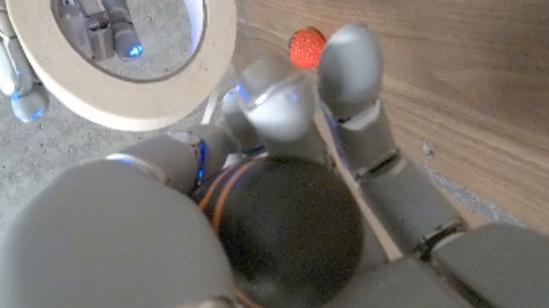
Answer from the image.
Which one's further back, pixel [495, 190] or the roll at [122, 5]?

pixel [495, 190]

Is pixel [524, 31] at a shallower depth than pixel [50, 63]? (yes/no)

no

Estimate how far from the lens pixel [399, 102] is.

about 0.346 m

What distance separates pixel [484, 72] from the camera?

about 0.252 m

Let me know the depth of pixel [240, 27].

about 0.700 m

